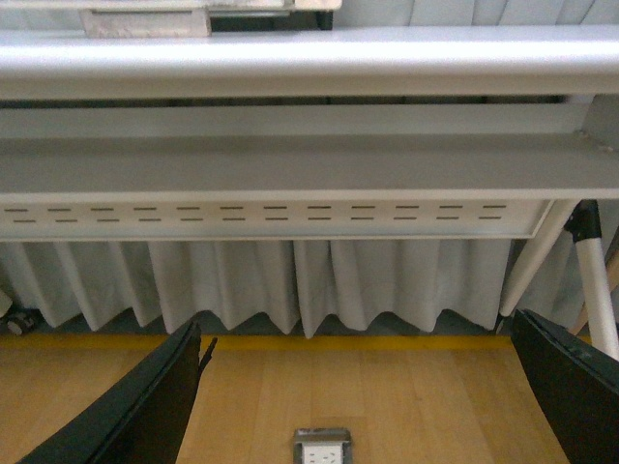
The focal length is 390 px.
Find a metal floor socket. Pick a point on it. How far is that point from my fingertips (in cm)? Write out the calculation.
Where the fingertips would meet: pixel (340, 323), depth ≈ 10.0 cm
Metal floor socket: pixel (308, 449), depth ≈ 72.7 cm
Ahead = object depth - fingertip depth = 72.7 - 10.0 = 62.7 cm
Right of the fingertips ≈ -1.2 cm
Down from the fingertips ≈ 38.1 cm
Total distance = √(ahead² + right² + down²) = √(62.7² + (-1.2)² + 38.1²) = 73.4 cm
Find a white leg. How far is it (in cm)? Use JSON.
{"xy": [536, 250], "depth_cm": 80.3}
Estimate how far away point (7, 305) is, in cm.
103.6
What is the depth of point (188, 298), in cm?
101.1
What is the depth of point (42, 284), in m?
0.980
